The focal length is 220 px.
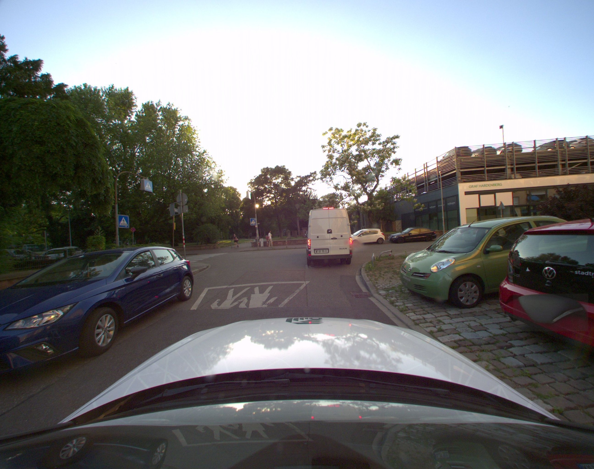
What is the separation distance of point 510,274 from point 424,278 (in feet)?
5.07

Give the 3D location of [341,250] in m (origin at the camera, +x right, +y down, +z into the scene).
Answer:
(1.74, 0.73, 9.47)

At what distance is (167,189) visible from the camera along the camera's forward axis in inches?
1033

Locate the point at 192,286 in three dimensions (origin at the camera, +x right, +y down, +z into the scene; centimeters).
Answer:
(-293, 142, 602)

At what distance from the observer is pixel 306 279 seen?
7.57 meters

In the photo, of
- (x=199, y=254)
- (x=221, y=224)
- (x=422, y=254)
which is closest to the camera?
(x=422, y=254)

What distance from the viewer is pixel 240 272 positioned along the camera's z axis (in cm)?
927

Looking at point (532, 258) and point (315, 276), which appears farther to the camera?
point (315, 276)

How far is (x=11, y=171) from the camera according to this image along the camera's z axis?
5811 millimetres

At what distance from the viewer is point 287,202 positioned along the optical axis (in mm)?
42336

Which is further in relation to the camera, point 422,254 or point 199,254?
point 199,254

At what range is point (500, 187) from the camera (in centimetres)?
2408

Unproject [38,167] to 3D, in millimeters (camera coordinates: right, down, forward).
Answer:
(-6973, -1726, 5890)

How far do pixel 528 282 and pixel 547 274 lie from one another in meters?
0.22

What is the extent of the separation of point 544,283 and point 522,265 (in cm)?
29

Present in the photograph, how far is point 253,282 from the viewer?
7.19 m

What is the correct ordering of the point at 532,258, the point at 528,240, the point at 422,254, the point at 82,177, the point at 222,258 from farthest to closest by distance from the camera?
the point at 222,258 > the point at 82,177 > the point at 422,254 > the point at 528,240 > the point at 532,258

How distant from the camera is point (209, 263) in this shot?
1396 centimetres

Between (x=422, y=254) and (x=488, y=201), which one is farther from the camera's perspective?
(x=488, y=201)

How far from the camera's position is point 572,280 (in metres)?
2.22

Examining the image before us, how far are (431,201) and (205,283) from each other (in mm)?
30610

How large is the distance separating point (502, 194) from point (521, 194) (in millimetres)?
21254

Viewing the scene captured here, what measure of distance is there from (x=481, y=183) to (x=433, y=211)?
6.07 m
